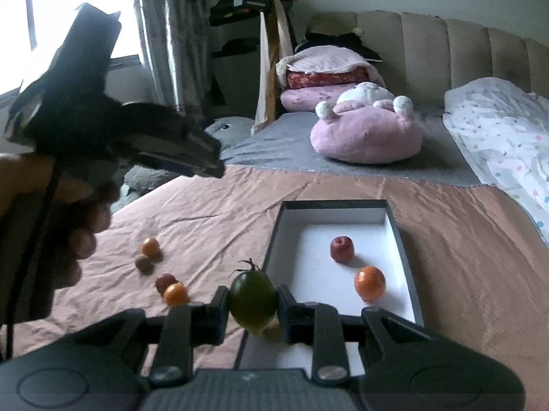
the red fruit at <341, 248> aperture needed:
3.4cm
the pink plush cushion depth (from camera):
60.7cm
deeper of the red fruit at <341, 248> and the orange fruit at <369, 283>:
The red fruit
